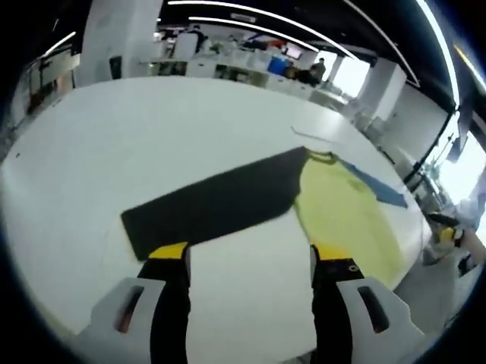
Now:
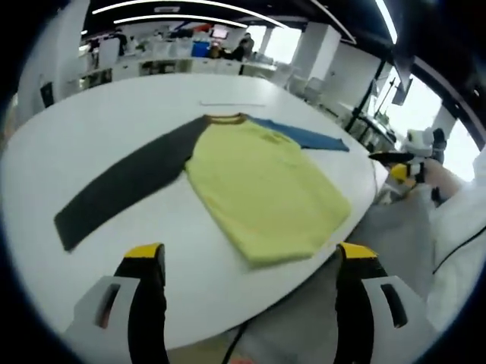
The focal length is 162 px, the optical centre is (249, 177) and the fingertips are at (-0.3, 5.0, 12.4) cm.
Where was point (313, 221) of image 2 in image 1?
[377, 270]
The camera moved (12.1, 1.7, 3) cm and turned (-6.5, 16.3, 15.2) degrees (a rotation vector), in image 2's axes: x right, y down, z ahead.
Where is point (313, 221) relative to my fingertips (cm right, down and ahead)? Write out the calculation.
Match in image 1: (377, 270)
Lens distortion: too large to triangulate
Depth by eye ≈ 27.3 cm
Right of the camera ≈ 11.7 cm
Down from the camera ≈ 7.9 cm
Offset = (right, down, depth) - fingertips = (11.7, 7.9, 27.3) - (-0.3, 5.0, 12.4) = (12.0, 2.9, 14.9) cm
Between the fingers? no
